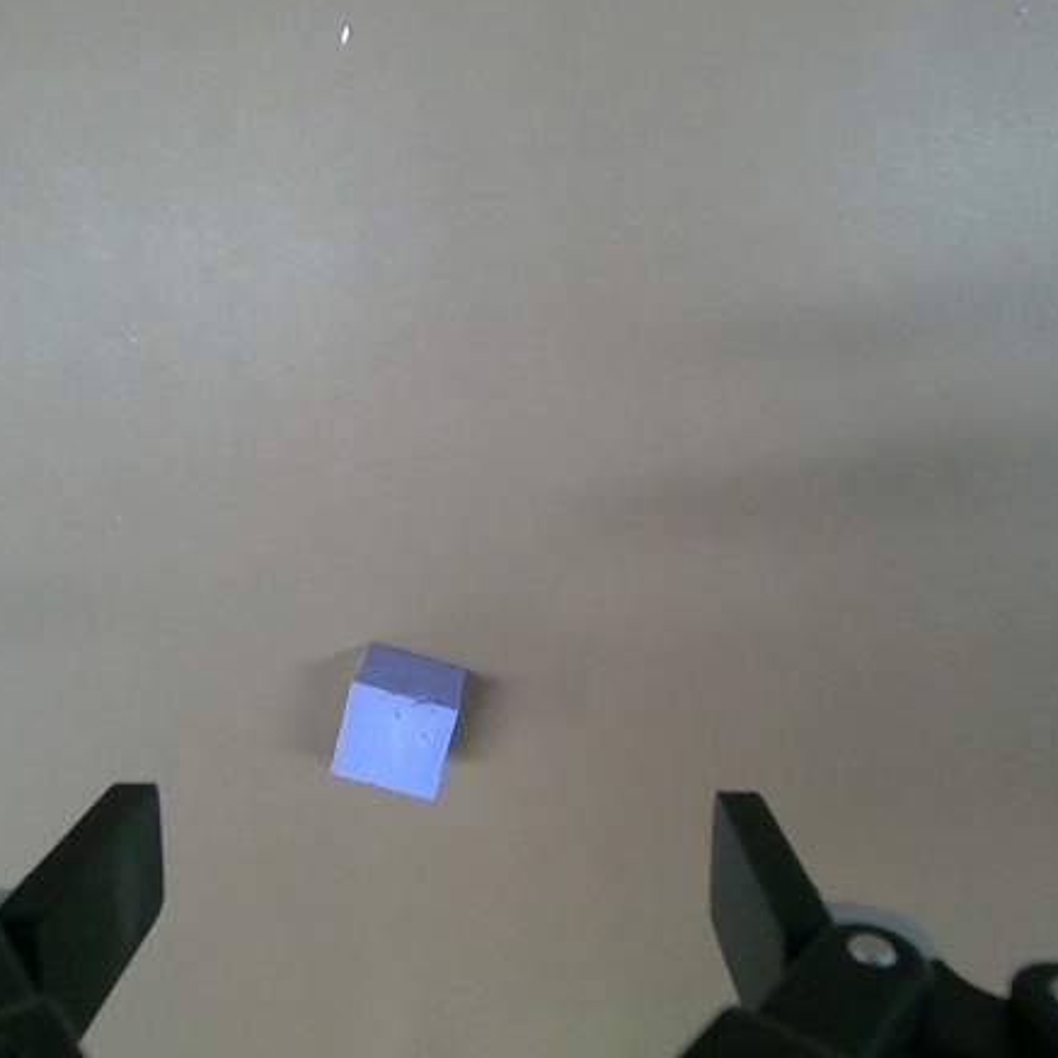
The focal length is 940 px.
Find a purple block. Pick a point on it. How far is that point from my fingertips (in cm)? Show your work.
Where the fingertips would meet: pixel (437, 842), depth ≈ 16.4 cm
Purple block: pixel (405, 696), depth ≈ 52.5 cm
Forward = object depth - fingertip depth = 52.5 - 16.4 = 36.1 cm
Right of the fingertips ≈ -4.1 cm
Down from the fingertips ≈ 5.5 cm
Total distance = √(forward² + right² + down²) = √(36.1² + (-4.1)² + 5.5²) = 36.7 cm
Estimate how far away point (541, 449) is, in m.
0.552
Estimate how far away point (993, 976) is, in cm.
62.0
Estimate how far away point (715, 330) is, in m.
0.536
